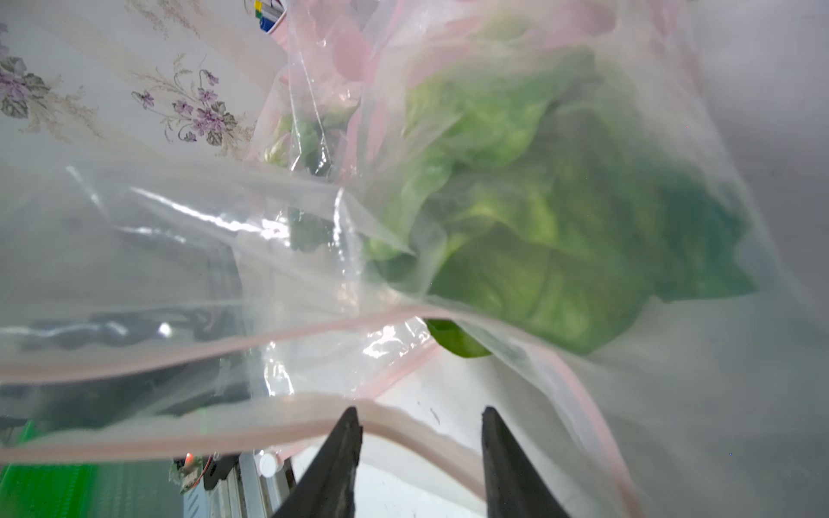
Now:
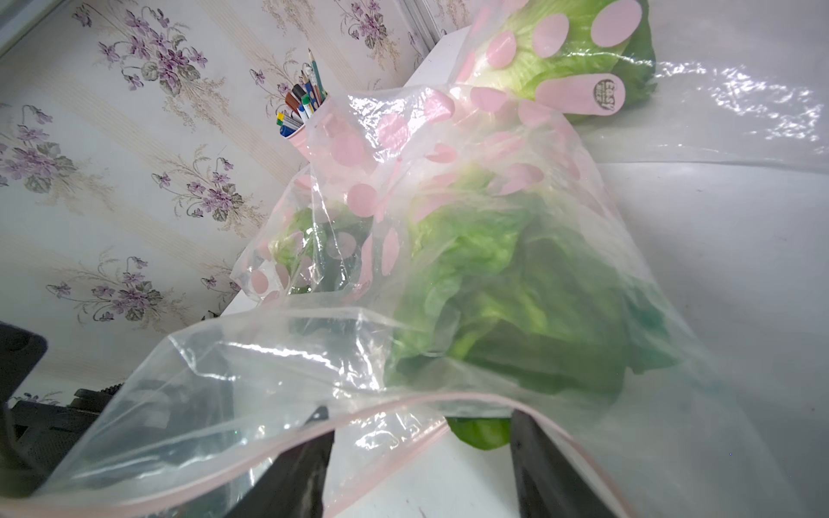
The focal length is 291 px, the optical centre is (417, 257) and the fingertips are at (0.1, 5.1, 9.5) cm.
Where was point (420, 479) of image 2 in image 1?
[432, 380]
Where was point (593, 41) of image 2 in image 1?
out of view
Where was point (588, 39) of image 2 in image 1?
out of view
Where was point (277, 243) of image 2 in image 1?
[267, 151]
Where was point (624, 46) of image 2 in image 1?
out of view
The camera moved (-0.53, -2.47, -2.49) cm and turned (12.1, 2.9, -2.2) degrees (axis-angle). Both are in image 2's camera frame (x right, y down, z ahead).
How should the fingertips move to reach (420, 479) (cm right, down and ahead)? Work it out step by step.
In image 1: (432, 380)
Lens distortion: small, but non-square pixels can throw off triangulation
Depth: about 18.6 cm
Right of the camera: about 0.2 cm
Down from the camera: about 13.3 cm
Offset = (right, down, depth) - fingertips = (0.2, 13.3, 18.6) - (0.1, 5.1, 9.5) = (0.1, 8.2, 9.1) cm
Between the fingers? no
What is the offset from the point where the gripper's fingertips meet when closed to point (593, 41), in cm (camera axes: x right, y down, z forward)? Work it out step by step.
In image 1: out of view, so can't triangulate
Depth: about 18.9 cm
Right of the camera: about 11.5 cm
Down from the camera: about -13.1 cm
Offset = (right, down, depth) - fingertips = (11.5, -13.1, 18.9) - (0.1, 5.1, 9.5) = (11.4, -18.2, 9.4) cm
Between the fingers? no
